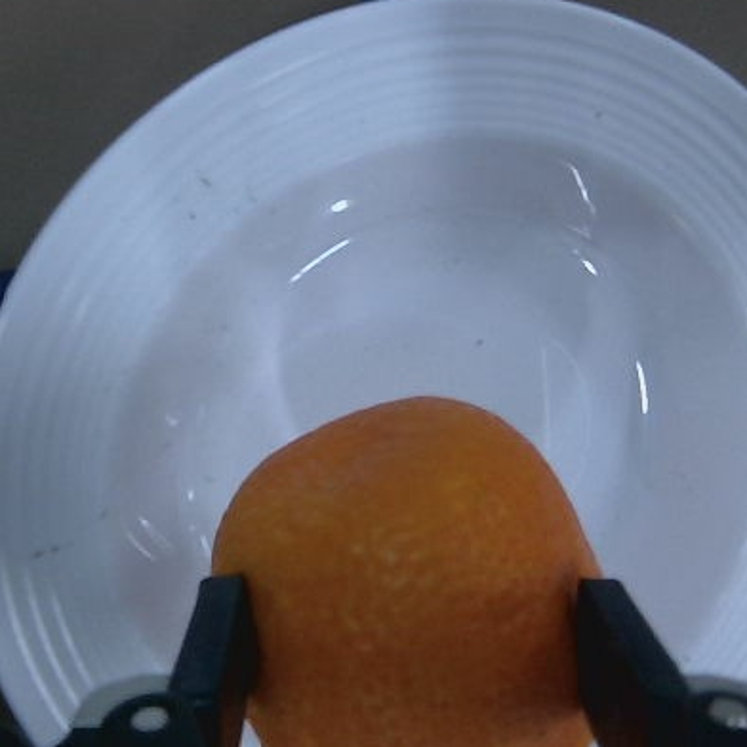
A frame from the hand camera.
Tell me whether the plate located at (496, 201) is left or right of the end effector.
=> Right.
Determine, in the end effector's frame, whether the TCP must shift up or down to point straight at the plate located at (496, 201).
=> Up.
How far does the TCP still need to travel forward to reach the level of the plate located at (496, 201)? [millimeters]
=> 59 mm.
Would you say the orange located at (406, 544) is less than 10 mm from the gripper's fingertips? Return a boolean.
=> False
